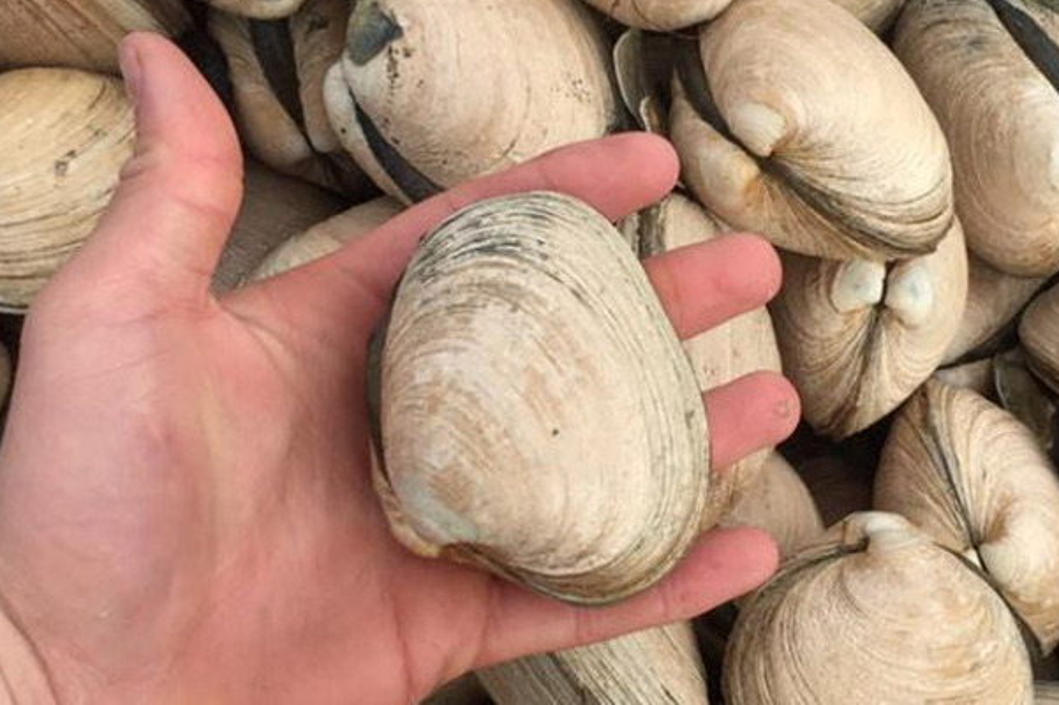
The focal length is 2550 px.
<question>Does the camera see the point at (129, 432) from a shorter distance than the point at (825, 286)? Return a boolean.</question>
<answer>True</answer>
<question>Does the camera see the point at (282, 157) from a shorter distance than the beige shell at (541, 404)? Return a boolean.</question>
<answer>False</answer>
<question>What's the distance from my viewpoint to the point at (540, 339), in millimetres? Leave out the unit.</question>
<answer>495</answer>
